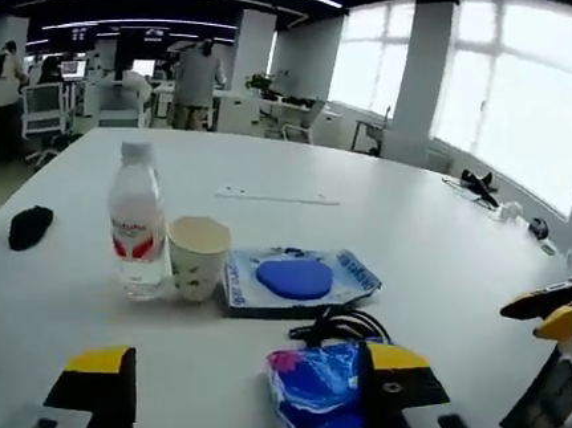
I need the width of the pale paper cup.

5.4 centimetres

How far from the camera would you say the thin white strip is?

61.3 centimetres

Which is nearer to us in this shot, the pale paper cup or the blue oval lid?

The pale paper cup

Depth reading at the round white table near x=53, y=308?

24.8 centimetres

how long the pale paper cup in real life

9.4 centimetres

